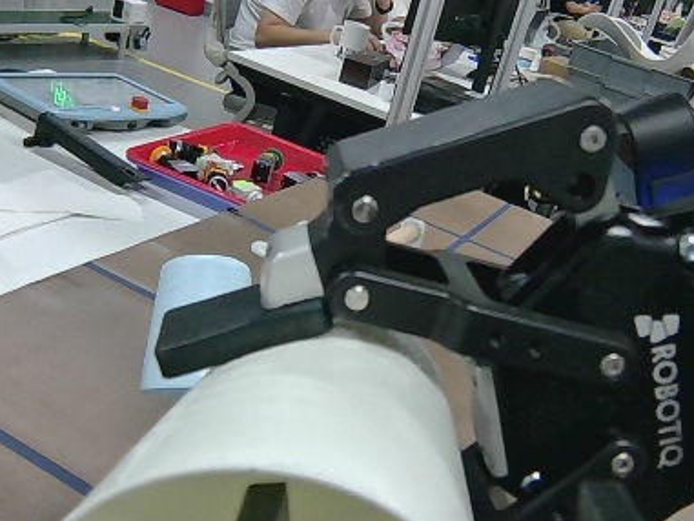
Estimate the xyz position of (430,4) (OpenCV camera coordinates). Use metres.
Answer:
(0.128, -0.392, 1.274)

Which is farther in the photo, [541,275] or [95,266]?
[95,266]

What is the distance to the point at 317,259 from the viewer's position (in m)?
0.177

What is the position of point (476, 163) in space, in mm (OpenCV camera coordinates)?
(26, -20, 169)

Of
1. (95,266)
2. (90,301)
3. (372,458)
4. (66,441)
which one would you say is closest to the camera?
(372,458)

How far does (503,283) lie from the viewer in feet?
0.644

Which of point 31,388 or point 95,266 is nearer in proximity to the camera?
point 31,388

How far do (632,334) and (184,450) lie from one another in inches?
3.94

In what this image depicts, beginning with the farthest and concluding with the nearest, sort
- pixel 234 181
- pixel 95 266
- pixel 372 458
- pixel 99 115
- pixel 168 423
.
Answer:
pixel 99 115 > pixel 234 181 > pixel 95 266 > pixel 168 423 > pixel 372 458

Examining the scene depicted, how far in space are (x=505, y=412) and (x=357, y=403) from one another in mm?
46

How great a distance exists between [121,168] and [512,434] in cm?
109.0

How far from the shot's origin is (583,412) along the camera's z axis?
191mm

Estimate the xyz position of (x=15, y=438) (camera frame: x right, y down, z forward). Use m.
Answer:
(-0.227, 0.121, 0.595)

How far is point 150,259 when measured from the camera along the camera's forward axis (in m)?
0.877

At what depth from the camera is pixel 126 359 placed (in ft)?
2.326

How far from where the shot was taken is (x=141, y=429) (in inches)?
25.04

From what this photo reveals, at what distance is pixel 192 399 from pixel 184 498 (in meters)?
0.022

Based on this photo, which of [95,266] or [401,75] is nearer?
[95,266]

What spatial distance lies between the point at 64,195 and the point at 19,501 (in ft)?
2.183

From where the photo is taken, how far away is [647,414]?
19.2 centimetres

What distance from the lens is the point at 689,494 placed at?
199 mm

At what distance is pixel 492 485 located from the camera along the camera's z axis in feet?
0.684

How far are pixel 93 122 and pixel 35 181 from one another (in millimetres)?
219
